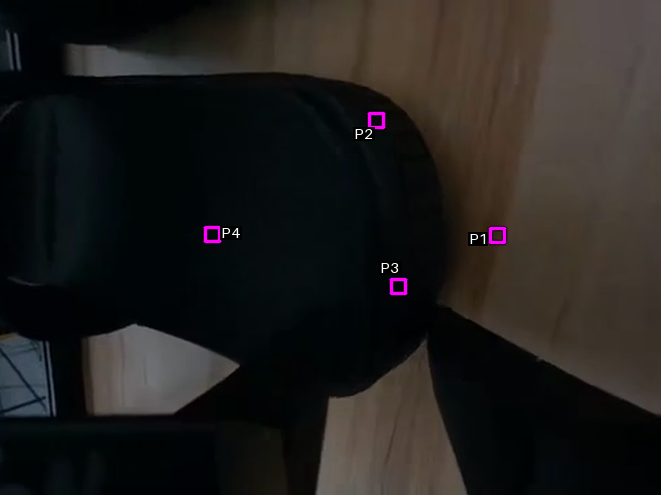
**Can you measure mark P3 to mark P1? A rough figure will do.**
0.03 meters

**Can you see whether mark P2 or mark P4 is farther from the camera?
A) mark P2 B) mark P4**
B

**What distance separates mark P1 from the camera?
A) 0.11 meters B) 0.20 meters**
A

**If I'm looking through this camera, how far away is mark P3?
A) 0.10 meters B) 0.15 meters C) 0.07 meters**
A

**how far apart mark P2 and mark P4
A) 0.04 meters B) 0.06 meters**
B

